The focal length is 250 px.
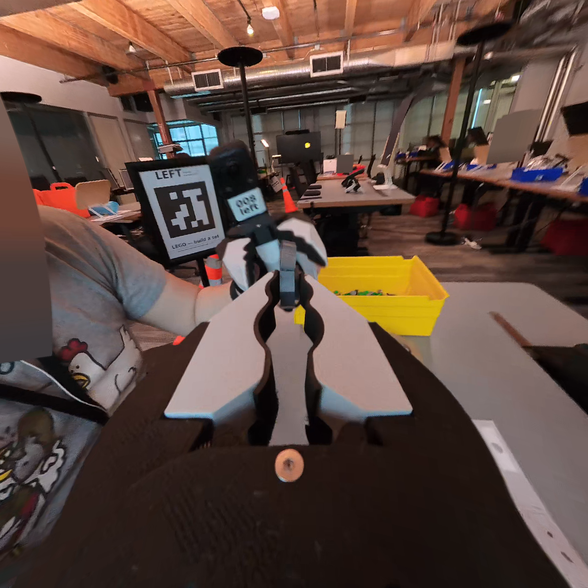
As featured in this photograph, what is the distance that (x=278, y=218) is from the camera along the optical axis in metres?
0.268

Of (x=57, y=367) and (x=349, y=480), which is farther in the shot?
(x=57, y=367)

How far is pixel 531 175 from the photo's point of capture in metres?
2.170

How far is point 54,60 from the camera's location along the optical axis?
464.6 centimetres

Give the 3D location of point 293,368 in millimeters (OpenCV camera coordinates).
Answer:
(-1, 139, 459)

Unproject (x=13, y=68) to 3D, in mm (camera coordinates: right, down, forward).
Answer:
(-4839, -3894, 4253)

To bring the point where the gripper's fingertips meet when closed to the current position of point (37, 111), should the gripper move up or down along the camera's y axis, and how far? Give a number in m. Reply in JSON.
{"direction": "up", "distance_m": 3.418}

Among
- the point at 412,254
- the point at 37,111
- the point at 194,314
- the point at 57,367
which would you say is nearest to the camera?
the point at 57,367

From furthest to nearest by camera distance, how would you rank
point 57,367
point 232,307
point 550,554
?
1. point 57,367
2. point 550,554
3. point 232,307

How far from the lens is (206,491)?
0.047 metres

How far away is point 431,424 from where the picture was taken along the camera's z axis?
0.061 m

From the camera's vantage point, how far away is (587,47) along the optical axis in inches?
174.96

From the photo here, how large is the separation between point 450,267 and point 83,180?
6.555m

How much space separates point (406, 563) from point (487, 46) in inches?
306.38

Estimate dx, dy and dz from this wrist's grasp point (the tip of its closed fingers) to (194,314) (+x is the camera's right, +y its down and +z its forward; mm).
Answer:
(-187, 51, 316)

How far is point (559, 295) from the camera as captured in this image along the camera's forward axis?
1880 millimetres

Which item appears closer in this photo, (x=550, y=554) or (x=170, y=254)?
(x=550, y=554)

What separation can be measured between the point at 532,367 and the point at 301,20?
7061 millimetres

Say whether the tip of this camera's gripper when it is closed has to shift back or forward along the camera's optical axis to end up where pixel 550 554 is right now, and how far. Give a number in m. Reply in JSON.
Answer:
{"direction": "forward", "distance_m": 0.072}

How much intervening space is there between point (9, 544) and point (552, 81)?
8.500 meters

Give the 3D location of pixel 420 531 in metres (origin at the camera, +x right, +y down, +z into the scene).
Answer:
(0.022, 0.040, 0.042)

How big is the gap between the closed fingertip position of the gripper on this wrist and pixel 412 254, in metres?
3.015

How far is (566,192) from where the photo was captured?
1.657m

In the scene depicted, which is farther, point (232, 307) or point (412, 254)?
point (412, 254)

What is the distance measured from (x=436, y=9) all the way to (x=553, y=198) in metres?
5.381

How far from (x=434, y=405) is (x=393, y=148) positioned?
7.071 ft

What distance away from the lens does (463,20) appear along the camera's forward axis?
467.1 centimetres
